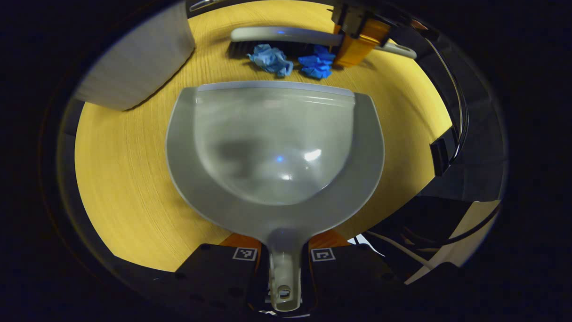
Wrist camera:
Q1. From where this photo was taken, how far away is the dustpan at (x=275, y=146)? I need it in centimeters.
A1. Approx. 15.3 centimeters.

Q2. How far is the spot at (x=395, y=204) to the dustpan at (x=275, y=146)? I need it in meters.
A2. Approx. 0.235 meters.

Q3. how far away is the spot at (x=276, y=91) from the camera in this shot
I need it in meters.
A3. Approx. 0.150 meters.

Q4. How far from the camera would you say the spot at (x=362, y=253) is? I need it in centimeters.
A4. Approx. 6.4 centimeters.

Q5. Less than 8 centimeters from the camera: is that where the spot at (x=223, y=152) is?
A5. No.

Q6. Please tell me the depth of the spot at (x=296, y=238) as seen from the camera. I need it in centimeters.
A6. Approx. 10.3 centimeters.

